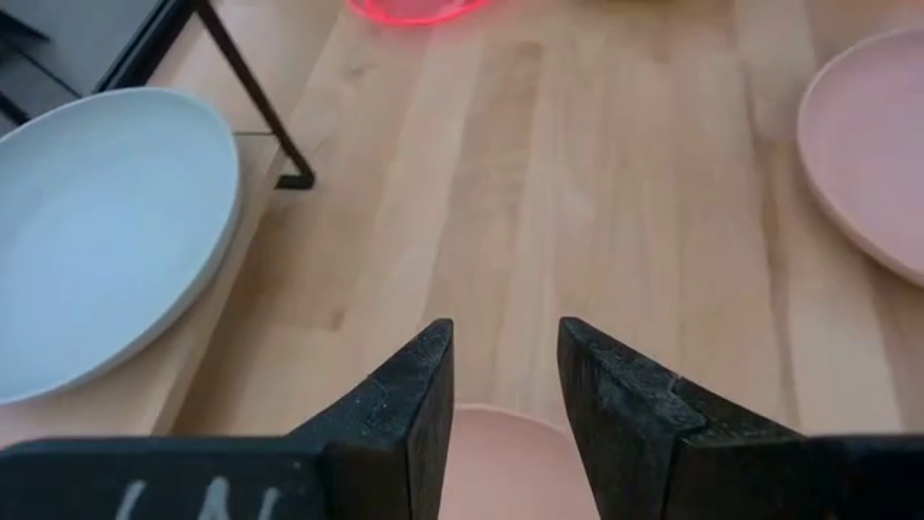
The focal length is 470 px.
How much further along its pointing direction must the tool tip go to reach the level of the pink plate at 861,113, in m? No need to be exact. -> ~0.20m
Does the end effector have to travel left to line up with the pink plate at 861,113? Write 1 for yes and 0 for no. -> 0
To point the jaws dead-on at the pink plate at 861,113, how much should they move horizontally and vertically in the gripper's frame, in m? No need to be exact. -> right: 0.23m, up: 0.05m
